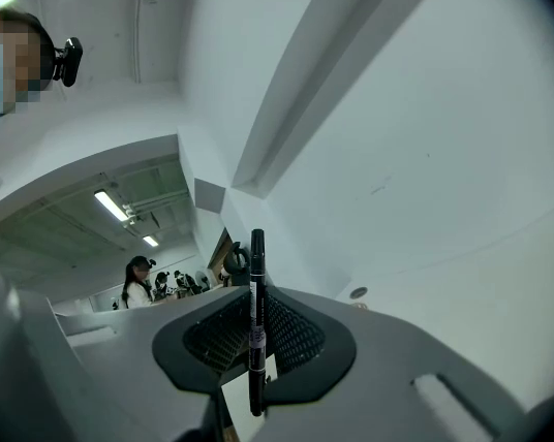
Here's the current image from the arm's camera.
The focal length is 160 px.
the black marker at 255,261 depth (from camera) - 109 millimeters.
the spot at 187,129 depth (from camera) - 962 millimeters.
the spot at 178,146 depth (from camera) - 1091 millimeters.
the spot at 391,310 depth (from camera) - 336 millimeters.
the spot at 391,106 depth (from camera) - 306 millimeters.
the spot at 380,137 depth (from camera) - 367 millimeters.
